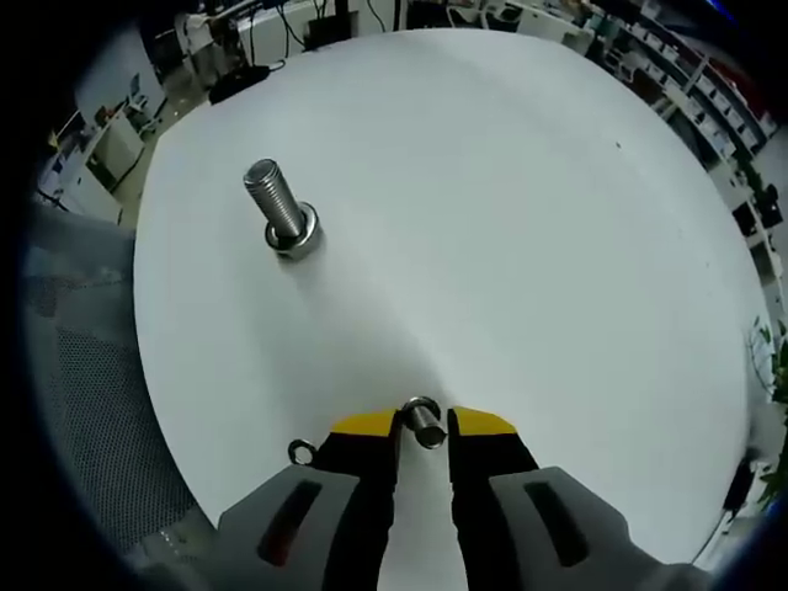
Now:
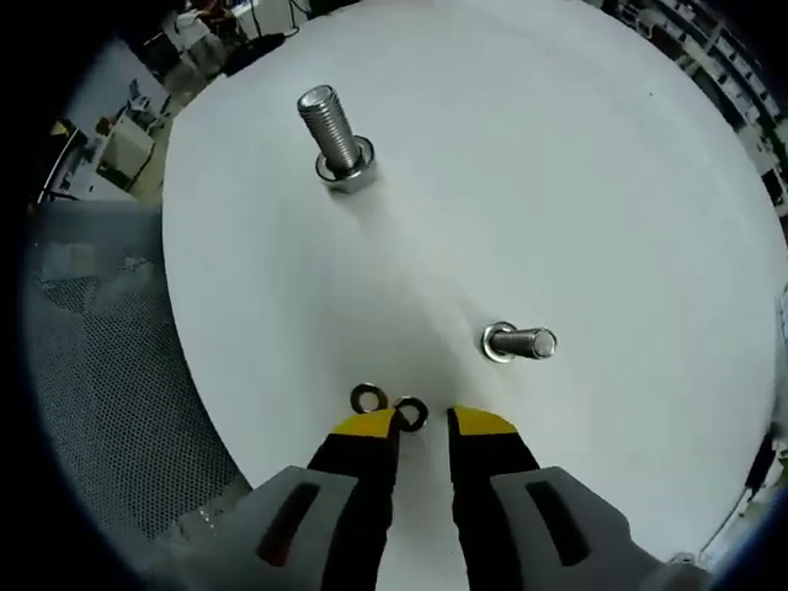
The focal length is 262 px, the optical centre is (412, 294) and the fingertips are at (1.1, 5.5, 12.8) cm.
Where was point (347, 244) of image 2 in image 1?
[291, 309]
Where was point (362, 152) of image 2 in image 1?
[306, 221]
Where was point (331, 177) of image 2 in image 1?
[277, 245]
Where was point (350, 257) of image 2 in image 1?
[292, 323]
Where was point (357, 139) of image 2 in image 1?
[303, 206]
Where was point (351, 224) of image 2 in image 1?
[298, 290]
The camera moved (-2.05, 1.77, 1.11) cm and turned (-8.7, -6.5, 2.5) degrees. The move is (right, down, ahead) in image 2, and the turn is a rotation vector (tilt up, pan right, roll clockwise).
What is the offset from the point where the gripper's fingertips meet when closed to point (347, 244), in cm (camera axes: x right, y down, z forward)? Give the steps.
Same point in image 1: (291, 309)
Lens distortion: too large to triangulate
Depth: about 14.2 cm
Right of the camera = (x - centre x) * depth / focal length = (347 - 412) * 14.2 / 262 = -3.5 cm
Down from the camera = (y - centre y) * depth / focal length = (244 - 294) * 14.2 / 262 = -2.7 cm
From the fingertips = (right, down, depth) - fingertips = (-3.5, -2.7, 14.2) - (1.1, 5.5, 12.8) = (-4.6, -8.2, 1.4) cm
Is that point where the fingertips would close? no
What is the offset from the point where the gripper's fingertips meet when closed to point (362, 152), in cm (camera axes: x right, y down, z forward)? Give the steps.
Same point in image 1: (306, 221)
Lens distortion: too large to triangulate
Depth: about 13.3 cm
Right of the camera: about -2.9 cm
Down from the camera: about -8.2 cm
From the fingertips = (right, down, depth) - fingertips = (-2.9, -8.2, 13.3) - (1.1, 5.5, 12.8) = (-4.0, -13.7, 0.5) cm
Is that point where the fingertips would close? no
